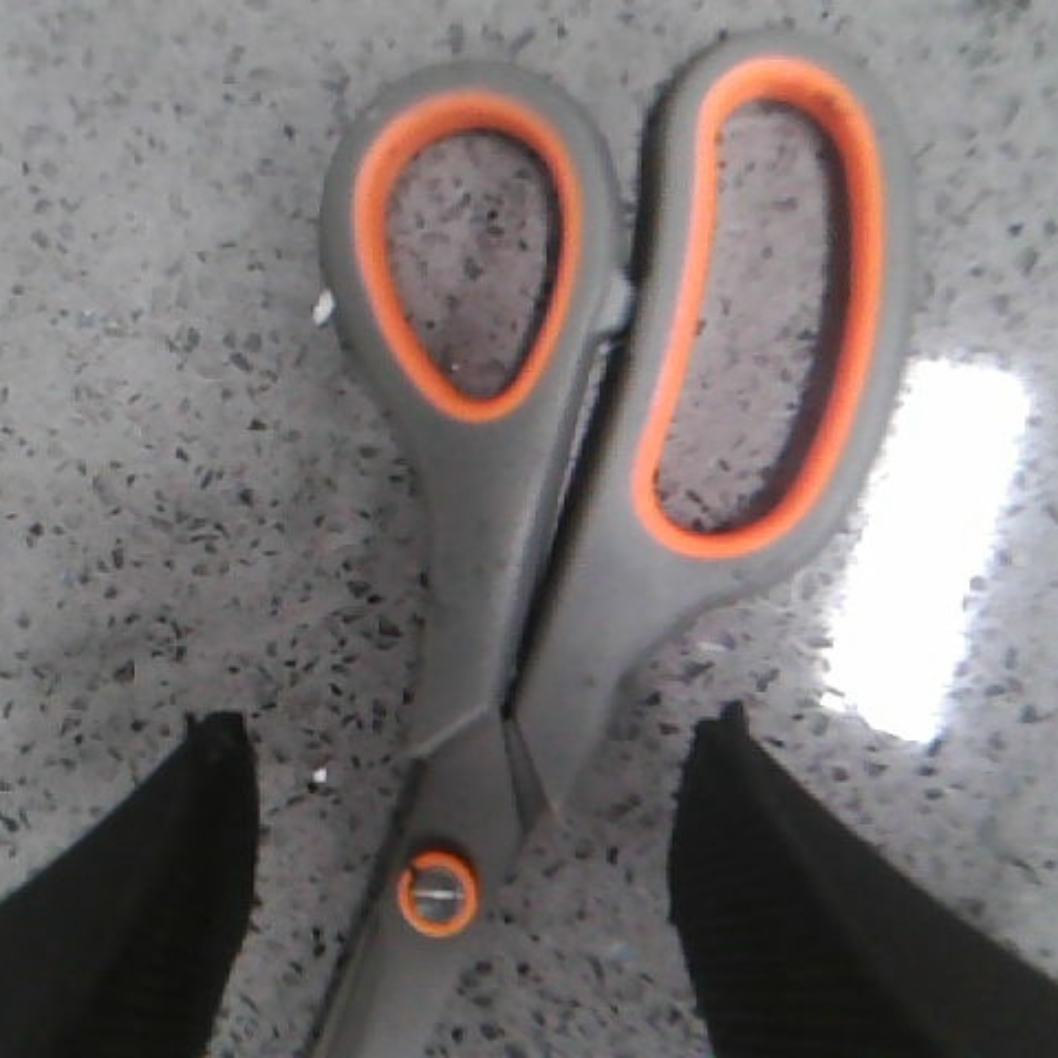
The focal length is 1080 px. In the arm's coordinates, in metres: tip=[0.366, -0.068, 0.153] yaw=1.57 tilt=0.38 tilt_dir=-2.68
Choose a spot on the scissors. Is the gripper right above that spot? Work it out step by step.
Scissors: pixel (565, 571)
Going straight down, the gripper lands at: (498, 733)
Error right in the picture ≈ 0.008 m
Error up in the picture ≈ 0.022 m
Picture right, in the arm's axes = (cos(yaw), sin(yaw)) = (cos(1.57), sin(1.57)) = (0.001, 1.000)
Picture up, in the arm's axes = (-sin(yaw), cos(yaw)) = (-1.000, 0.001)
Move = error right × picture right + error up × picture up = 0.008 × (0.001, 1.000) + 0.022 × (-1.000, 0.001) = (-0.022, 0.008) m
Target = tip + move = (0.366, -0.068) + (-0.022, 0.008) = (0.344, -0.060) m
Distance to move = √((-0.022)² + 0.008²) = 0.023 m
Lined up (within 0.02 m)? 0.023 ≥ 0.02, so no
